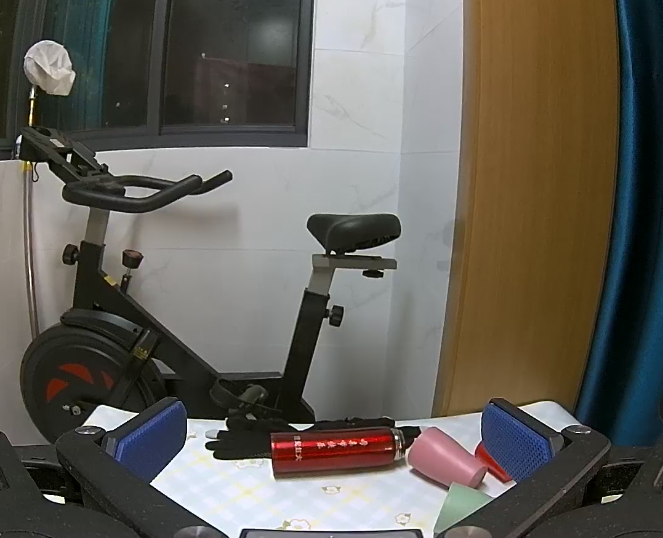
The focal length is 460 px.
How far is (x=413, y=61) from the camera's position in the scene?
1.132 meters

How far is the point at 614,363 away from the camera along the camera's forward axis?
2.557ft

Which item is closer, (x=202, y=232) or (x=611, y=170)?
(x=611, y=170)

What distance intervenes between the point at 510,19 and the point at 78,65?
4.458 feet

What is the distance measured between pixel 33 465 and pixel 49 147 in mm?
1056

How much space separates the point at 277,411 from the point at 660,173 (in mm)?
914

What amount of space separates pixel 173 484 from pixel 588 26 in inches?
41.37

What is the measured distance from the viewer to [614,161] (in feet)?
2.415

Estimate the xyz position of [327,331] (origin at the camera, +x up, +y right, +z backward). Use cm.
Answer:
(-19.5, -1.2, -141.9)

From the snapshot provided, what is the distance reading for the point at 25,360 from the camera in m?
1.054

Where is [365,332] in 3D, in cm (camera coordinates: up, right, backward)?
(-20.2, 10.7, -143.4)

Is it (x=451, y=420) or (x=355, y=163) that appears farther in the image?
(x=355, y=163)

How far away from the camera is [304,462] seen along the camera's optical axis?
60.8 cm

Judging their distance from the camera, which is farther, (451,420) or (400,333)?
(400,333)

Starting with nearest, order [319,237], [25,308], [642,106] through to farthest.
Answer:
[642,106] → [319,237] → [25,308]

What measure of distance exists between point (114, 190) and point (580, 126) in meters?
0.943

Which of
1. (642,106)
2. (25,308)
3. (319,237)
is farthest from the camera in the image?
(25,308)

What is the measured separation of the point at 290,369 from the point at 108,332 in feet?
1.568

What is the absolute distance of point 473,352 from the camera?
808mm

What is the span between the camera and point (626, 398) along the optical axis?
2.354ft

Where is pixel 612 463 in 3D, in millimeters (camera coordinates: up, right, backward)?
(-43, 63, -81)

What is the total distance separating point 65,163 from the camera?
0.902 metres

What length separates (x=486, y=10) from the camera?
66.7 centimetres
